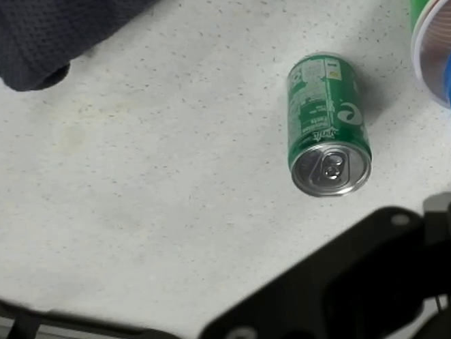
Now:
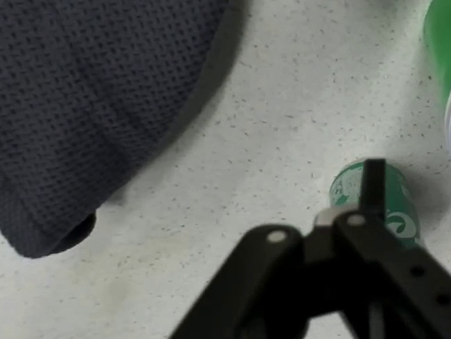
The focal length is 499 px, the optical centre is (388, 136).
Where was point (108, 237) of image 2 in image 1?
[73, 84]
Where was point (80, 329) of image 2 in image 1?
[32, 164]
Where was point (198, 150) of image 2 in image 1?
[173, 18]
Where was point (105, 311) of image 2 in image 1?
[60, 151]
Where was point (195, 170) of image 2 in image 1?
[167, 36]
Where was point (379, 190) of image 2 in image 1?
on the gripper
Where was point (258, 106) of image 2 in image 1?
out of view
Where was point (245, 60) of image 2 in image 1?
out of view
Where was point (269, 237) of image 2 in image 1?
on the gripper
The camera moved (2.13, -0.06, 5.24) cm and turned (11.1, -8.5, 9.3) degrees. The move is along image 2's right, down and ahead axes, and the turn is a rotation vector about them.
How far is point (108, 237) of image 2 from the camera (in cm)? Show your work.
Match in image 1: (73, 84)
Lens distortion: small
Corrected for the turn = (73, 84) rotated by (-11.1, 8.5, -9.3) degrees = (170, 223)
Disparity in x = 170 − 108 = 62 px
Pixels from centre = 170 − 388 = -218 px
Depth = (focal length × move right − pixels from centre × move ahead) ÷ disparity = (499 × 2.13 − (-218) × 5.24) ÷ 62 = (1062.87 − (-1142.32)) ÷ 62 = 2205.19 ÷ 62 = 35.6 cm
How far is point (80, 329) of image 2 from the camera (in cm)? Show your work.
Match in image 1: (32, 164)
Lens distortion: small
Corrected for the turn = (32, 164) rotated by (-11.1, 8.5, -9.3) degrees = (138, 306)
Disparity in x = 138 − 80 = 58 px
Pixels from centre = 138 − 388 = -250 px
Depth = (focal length × move right − pixels from centre × move ahead) ÷ disparity = (499 × 2.13 − (-250) × 5.24) ÷ 58 = (1062.87 − (-1310)) ÷ 58 = 2372.87 ÷ 58 = 40.9 cm
